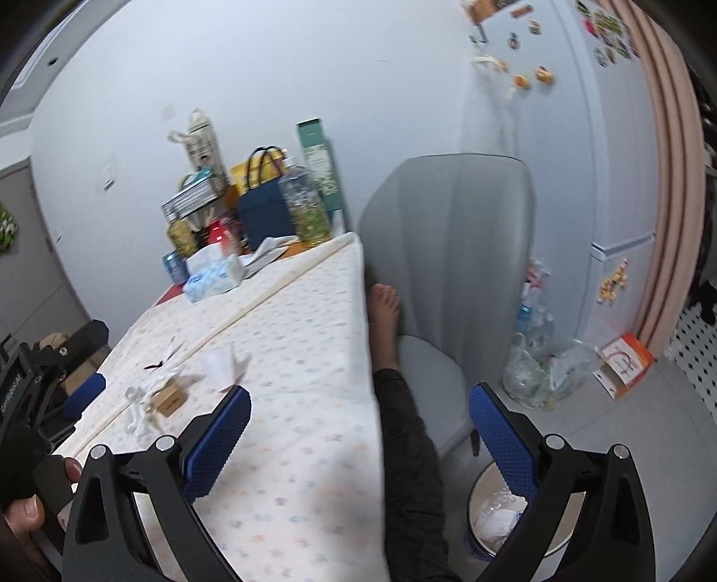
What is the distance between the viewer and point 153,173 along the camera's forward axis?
85.7cm

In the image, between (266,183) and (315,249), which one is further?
(266,183)

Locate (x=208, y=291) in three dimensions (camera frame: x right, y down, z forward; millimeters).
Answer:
(-338, -36, 552)

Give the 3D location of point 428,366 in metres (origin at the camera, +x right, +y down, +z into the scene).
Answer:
(0.167, 0.144, 0.639)

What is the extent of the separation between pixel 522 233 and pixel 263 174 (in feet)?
2.47

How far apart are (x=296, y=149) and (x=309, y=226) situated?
486mm

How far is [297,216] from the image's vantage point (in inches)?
24.96

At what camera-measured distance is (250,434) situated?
0.24 metres

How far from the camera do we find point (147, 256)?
1.06m

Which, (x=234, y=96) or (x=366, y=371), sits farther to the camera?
(x=234, y=96)

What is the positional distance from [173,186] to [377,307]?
1028mm

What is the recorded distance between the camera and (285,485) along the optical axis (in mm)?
191

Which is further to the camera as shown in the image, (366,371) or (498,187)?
(498,187)

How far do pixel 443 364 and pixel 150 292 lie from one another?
1.44 meters

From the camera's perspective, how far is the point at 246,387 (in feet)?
1.00

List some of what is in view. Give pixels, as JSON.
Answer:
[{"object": "trash bin", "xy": [560, 544]}]

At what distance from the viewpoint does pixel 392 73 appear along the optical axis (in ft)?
2.45

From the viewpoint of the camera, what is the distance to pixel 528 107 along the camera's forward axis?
617 mm
